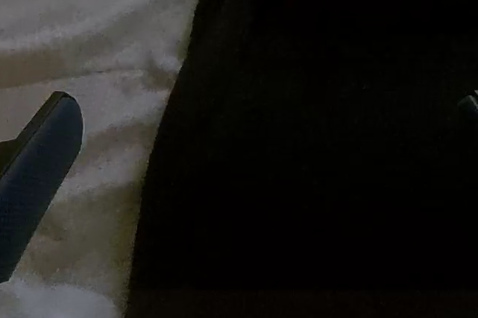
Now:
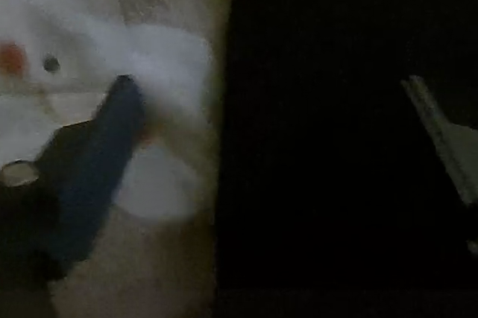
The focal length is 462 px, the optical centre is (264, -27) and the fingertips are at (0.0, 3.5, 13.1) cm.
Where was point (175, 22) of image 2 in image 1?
[85, 282]
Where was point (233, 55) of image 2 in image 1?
[132, 309]
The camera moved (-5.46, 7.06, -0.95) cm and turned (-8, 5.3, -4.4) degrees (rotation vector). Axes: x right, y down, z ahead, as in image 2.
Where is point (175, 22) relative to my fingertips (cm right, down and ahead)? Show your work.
Match in image 1: (85, 282)
Lens distortion: too large to triangulate
Depth ≈ 14.1 cm
Right of the camera = (x − centre x) × depth ÷ focal length = (175 − 264) × 14.1 ÷ 462 = -2.7 cm
Down from the camera = (y − centre y) × depth ÷ focal length = (22 − (-27)) × 14.1 ÷ 462 = 1.5 cm
Offset = (right, down, depth) − fingertips = (-2.7, 1.5, 14.1) − (0.0, 3.5, 13.1) = (-2.7, -2.0, 1.0) cm
Between the fingers? no
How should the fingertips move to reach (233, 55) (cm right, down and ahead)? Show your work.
Match in image 1: (132, 309)
Lens distortion: too large to triangulate
Depth ≈ 13.6 cm
Right of the camera = (x − centre x) × depth ÷ focal length = (233 − 264) × 13.6 ÷ 462 = -0.9 cm
Down from the camera = (y − centre y) × depth ÷ focal length = (55 − (-27)) × 13.6 ÷ 462 = 2.4 cm
Offset = (right, down, depth) − fingertips = (-0.9, 2.4, 13.6) − (0.0, 3.5, 13.1) = (-0.9, -1.1, 0.5) cm
Between the fingers? maybe
